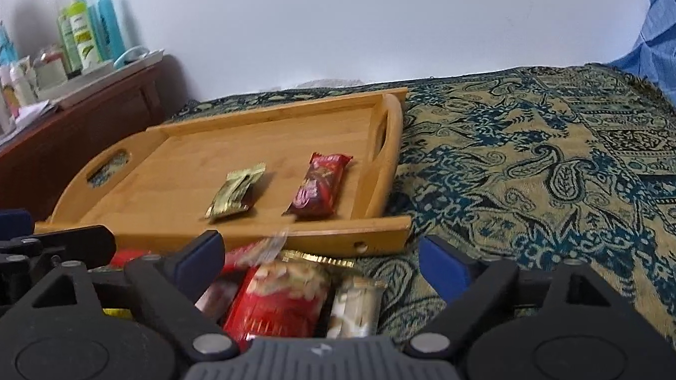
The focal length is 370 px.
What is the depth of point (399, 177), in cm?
30.4
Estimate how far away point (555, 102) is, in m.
0.379
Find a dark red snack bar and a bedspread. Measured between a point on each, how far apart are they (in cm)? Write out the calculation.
Dark red snack bar: pixel (318, 184), depth ≈ 27.2 cm
Bedspread: pixel (553, 168), depth ≈ 25.4 cm
Gap in the image plane ≈ 18.4 cm
Depth gap = 27.2 − 25.4 = 1.8 cm
Straight-line distance = √(gap in the image plane² + depth gap²) = √(18.4² + 1.8²) = 18.5 cm
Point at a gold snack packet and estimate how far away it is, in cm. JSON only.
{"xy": [236, 192], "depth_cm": 29.5}
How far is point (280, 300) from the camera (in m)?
0.171
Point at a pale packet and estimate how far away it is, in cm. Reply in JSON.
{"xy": [353, 303], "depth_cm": 18.1}
